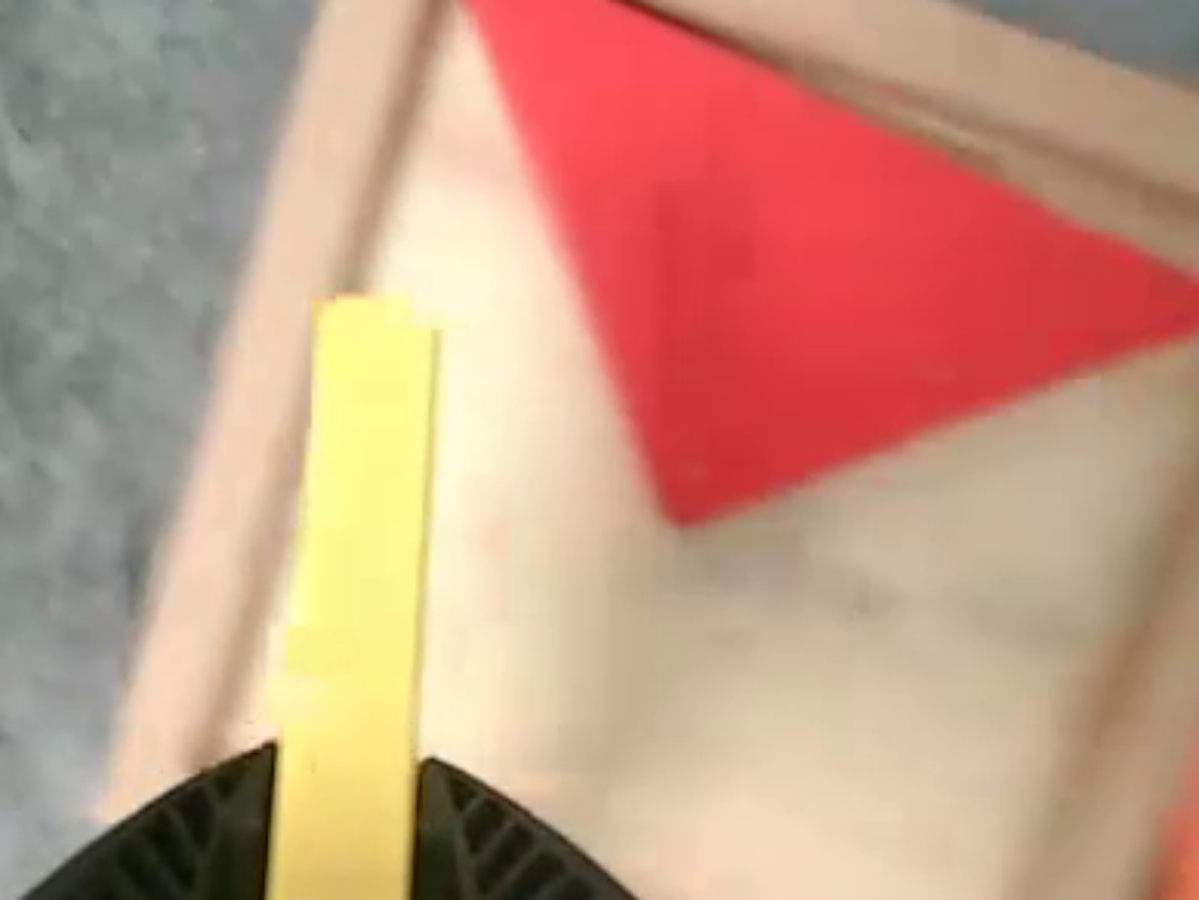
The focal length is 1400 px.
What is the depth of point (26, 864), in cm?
18.4
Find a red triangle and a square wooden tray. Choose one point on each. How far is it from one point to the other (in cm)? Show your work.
Red triangle: at (781, 266), depth ~ 15.4 cm
Square wooden tray: at (248, 423), depth ~ 16.0 cm
Difference in the image plane ~ 6.1 cm
Depth difference = 16.0 - 15.4 = 0.6 cm
Distance = sqrt(difference in the image plane**2 + depth difference**2) = sqrt(6.1**2 + 0.6**2) = 6.1 cm
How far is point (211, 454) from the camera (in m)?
0.161
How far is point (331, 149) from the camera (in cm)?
15.4
